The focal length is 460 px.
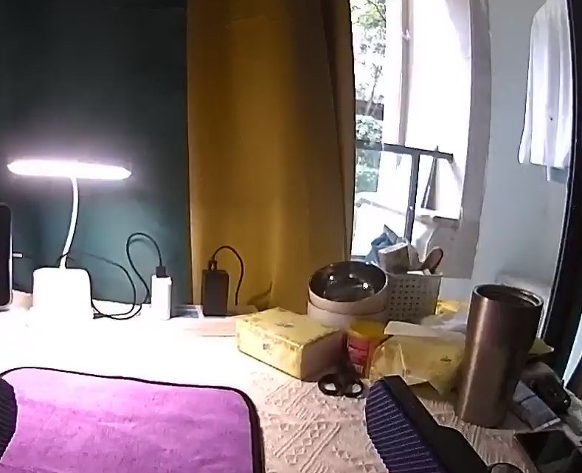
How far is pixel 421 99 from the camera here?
2668 millimetres

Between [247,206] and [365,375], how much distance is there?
324 mm

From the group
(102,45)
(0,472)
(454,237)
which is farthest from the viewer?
(454,237)

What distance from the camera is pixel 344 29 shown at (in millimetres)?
660

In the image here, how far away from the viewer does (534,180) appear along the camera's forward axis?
2.40m

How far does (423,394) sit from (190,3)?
66.4 cm

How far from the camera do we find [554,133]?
171.8 cm

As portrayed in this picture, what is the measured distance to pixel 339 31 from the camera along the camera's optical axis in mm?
664

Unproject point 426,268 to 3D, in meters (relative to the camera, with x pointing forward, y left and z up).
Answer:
(0.733, -0.228, -0.051)

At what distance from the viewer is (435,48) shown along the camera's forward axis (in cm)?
248.5

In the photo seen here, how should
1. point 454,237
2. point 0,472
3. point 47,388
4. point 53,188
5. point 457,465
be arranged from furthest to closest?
point 454,237 → point 53,188 → point 47,388 → point 0,472 → point 457,465

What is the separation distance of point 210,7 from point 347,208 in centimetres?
39.6

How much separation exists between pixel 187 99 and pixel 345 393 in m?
0.49

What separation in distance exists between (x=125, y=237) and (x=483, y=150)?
2.21 meters

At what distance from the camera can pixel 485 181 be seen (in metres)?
2.40

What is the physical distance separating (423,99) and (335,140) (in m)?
2.20

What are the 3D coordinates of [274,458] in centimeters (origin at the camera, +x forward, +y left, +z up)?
(40.0, 0.8, -21.2)

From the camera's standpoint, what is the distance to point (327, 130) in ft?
2.31

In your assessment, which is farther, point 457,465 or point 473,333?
point 473,333

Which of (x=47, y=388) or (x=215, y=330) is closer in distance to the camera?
(x=47, y=388)

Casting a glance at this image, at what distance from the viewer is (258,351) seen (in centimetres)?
60.9

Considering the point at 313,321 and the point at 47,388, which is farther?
the point at 313,321

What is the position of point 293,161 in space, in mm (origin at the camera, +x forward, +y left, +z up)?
(694, -5, 115)
